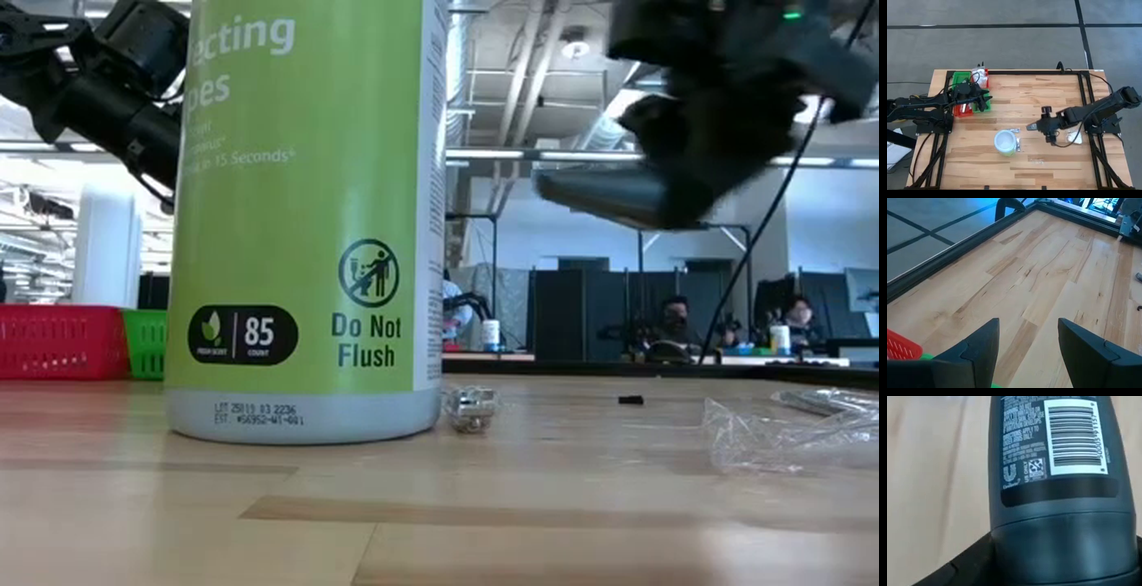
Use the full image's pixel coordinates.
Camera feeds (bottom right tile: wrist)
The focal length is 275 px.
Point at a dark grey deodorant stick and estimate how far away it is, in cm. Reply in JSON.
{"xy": [1059, 451], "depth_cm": 7.5}
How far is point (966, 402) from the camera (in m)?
0.216
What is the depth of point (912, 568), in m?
0.194
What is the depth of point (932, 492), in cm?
20.3
